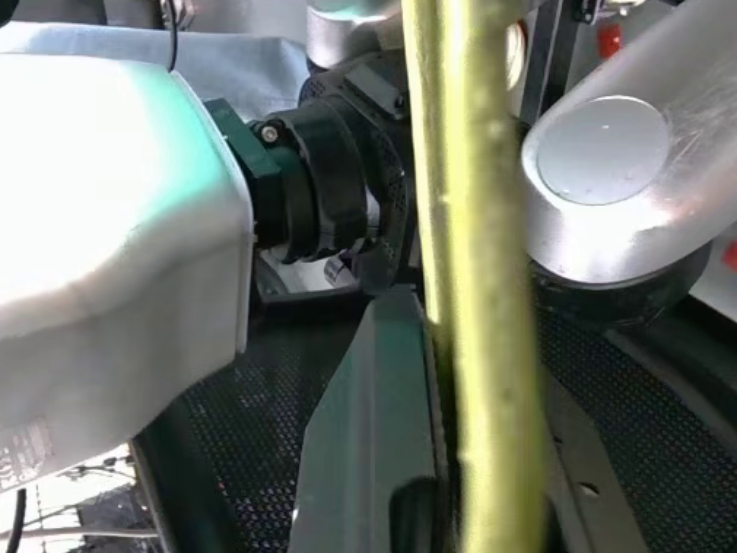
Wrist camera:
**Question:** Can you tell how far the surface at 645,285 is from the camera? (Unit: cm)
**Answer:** 24.8

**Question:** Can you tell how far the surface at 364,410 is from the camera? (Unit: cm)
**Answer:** 7.0

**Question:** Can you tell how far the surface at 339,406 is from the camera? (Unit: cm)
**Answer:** 7.3

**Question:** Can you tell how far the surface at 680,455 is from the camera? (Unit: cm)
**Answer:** 42.1

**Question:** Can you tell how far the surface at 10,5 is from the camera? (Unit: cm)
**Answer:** 40.1

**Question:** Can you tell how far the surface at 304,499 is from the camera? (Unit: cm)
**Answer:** 6.6

